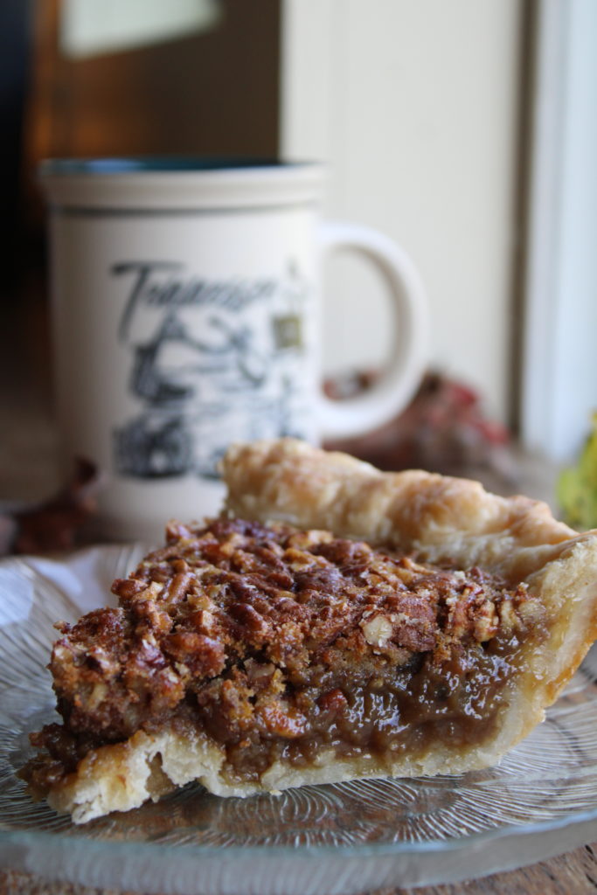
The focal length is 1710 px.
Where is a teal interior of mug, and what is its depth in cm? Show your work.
Pixel: (158, 164)
Opposite edges: (42, 166), (298, 163)
Apparent span = √((298 − 42)² + (166 − 163)²) = 256 px
Physical span ≈ 7.6 cm
Distance = focal length × physical span ÷ apparent span = 1710 × 7.6 ÷ 256 = 50.8 cm
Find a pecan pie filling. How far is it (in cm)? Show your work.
Pixel: (285, 650)
Opposite edges: (52, 669), (543, 633)
Apparent span = √((543 − 52)² + (669 − 633)²) = 492 px
Physical span ≈ 10.2 cm
Distance = focal length × physical span ÷ apparent span = 1710 × 10.2 ÷ 492 = 35.5 cm
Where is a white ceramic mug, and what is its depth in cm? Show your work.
Pixel: (199, 322)
Opposite edges: (103, 534), (274, 163)
Apparent span = √((274 − 103)² + (534 − 163)²) = 409 px
Physical span ≈ 11.6 cm
Distance = focal length × physical span ÷ apparent span = 1710 × 11.6 ÷ 409 = 48.5 cm
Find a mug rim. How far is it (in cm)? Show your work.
Pixel: (181, 183)
Opposite edges: (41, 183), (323, 183)
Apparent span = 323 − 41 = 282 px
Physical span ≈ 7.9 cm
Distance = focal length × physical span ÷ apparent span = 1710 × 7.9 ÷ 282 = 47.9 cm
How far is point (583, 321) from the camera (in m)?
0.664
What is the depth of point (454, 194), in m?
0.664
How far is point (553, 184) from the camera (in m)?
0.653
